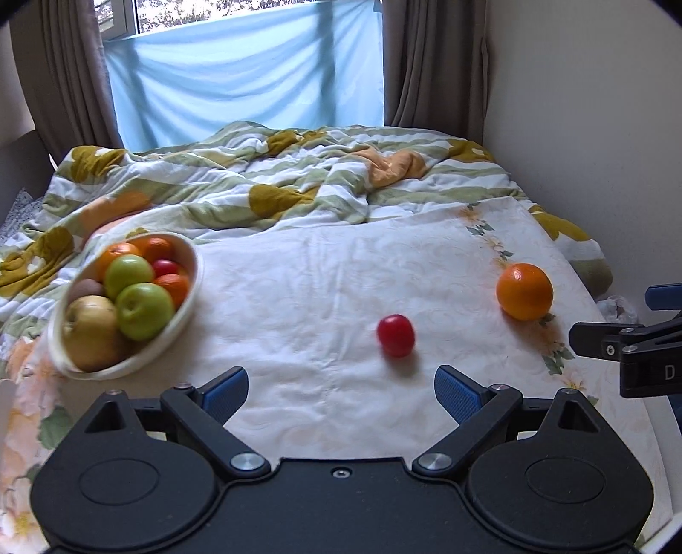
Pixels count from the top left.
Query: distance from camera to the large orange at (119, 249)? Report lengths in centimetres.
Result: About 28 centimetres
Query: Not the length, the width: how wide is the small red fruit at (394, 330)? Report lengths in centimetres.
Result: About 3 centimetres
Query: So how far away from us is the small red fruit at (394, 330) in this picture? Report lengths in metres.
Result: About 0.24 metres
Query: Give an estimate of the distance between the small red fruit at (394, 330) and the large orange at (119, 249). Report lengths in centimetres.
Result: About 29 centimetres
